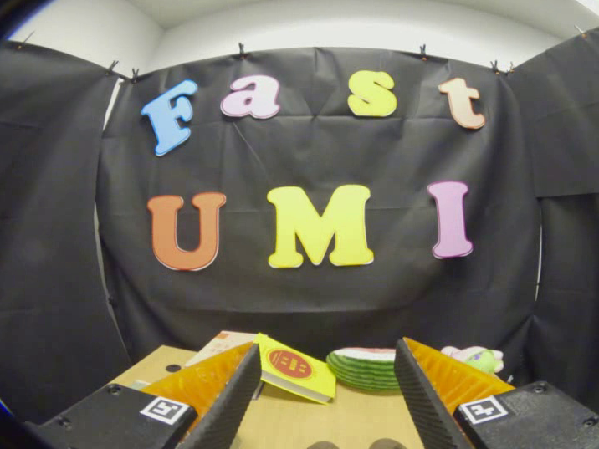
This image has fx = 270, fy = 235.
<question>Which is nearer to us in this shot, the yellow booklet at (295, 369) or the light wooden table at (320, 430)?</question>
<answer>light wooden table</answer>
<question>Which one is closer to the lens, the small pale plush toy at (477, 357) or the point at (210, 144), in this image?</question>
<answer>small pale plush toy at (477, 357)</answer>
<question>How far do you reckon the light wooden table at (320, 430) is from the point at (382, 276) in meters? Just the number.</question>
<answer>0.580</answer>
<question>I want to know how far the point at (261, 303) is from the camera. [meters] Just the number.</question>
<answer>0.868</answer>
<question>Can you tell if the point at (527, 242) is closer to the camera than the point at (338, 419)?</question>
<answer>no</answer>
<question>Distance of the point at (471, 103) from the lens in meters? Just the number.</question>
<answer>0.806</answer>
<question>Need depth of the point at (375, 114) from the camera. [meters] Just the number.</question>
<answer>0.850</answer>
